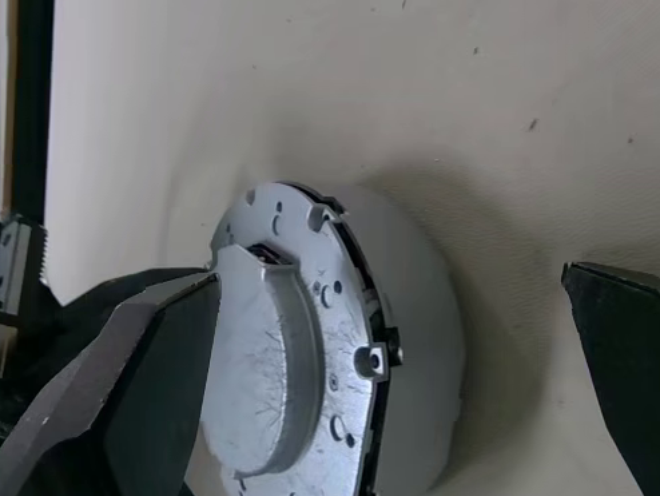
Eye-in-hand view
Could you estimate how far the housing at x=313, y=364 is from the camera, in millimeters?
118 mm
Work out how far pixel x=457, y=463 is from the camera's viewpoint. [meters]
0.123 m
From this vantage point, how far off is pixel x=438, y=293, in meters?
0.118 m
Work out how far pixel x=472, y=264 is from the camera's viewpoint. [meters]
0.121 m
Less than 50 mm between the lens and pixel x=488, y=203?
no
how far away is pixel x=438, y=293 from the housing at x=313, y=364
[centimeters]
3.2 cm
